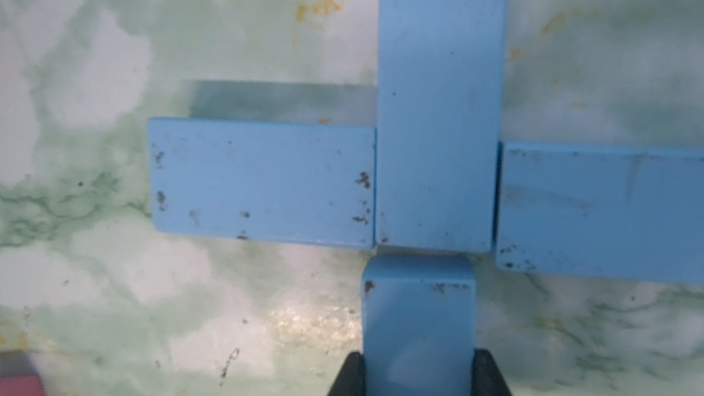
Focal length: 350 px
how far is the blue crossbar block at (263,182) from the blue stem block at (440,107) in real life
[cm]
around 4.9 centimetres
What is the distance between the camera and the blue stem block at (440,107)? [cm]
around 8.3 centimetres
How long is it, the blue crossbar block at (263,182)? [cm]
around 5.9 centimetres
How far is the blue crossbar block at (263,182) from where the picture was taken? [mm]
around 91 millimetres
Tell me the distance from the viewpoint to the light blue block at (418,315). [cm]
around 8.6 centimetres
